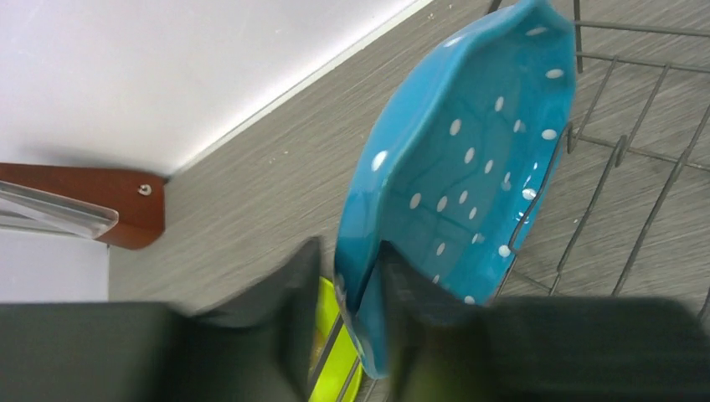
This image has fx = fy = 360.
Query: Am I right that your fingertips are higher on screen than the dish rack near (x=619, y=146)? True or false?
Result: False.
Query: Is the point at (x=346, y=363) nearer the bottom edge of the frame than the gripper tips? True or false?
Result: True.
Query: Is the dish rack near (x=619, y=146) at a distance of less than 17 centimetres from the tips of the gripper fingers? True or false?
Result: False.
